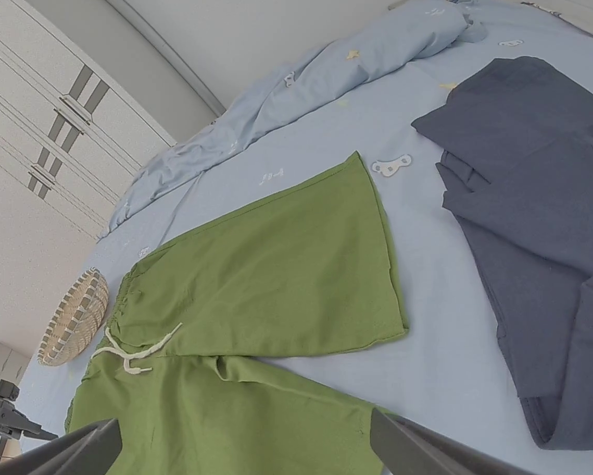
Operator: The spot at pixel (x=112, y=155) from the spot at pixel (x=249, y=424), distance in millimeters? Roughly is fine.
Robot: 1756 mm
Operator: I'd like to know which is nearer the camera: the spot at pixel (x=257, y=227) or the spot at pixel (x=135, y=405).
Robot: the spot at pixel (x=135, y=405)
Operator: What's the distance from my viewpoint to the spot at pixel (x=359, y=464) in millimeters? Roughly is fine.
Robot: 137 mm
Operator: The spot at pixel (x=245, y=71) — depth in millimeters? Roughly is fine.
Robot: 1516 mm
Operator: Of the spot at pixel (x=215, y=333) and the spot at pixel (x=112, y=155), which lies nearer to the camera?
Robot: the spot at pixel (x=215, y=333)
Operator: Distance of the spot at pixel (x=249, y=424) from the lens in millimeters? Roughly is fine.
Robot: 181 mm
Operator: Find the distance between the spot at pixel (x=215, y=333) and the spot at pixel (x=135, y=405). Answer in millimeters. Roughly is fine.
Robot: 161 mm
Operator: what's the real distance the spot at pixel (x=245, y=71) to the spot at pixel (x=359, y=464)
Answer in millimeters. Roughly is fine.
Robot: 1822 mm
